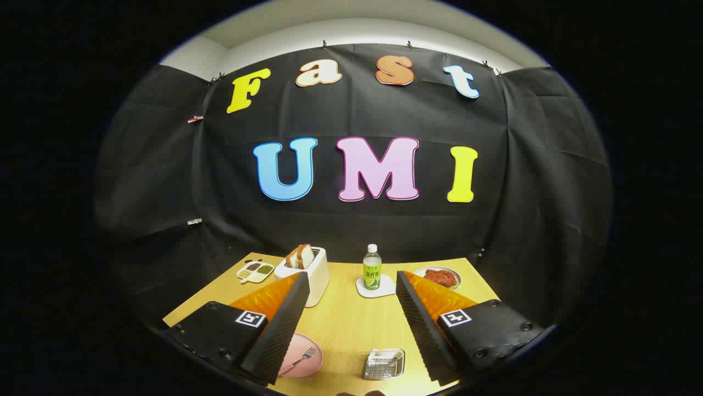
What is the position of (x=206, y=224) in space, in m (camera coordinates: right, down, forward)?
(-0.910, 0.136, 0.812)

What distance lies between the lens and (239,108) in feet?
2.288

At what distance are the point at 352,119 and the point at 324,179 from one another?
1.099 feet

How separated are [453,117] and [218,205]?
1396 mm

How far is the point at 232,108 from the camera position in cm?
69.4

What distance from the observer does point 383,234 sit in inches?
32.85

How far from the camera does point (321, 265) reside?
1.918 ft

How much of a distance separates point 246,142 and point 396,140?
0.739m

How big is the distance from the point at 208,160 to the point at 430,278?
1.327 meters

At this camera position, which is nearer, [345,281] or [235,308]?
[235,308]

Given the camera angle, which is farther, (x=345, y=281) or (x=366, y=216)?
(x=366, y=216)

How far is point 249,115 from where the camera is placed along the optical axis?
70.9 cm

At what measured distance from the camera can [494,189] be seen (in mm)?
763

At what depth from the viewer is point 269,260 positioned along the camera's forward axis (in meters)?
0.807

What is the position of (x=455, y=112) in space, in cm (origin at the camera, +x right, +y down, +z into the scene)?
(49.5, -52.9, 68.1)

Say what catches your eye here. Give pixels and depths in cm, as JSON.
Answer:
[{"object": "wooden table", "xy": [351, 324], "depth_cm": 41.6}]

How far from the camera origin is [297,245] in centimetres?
86.9

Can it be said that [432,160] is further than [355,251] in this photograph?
No
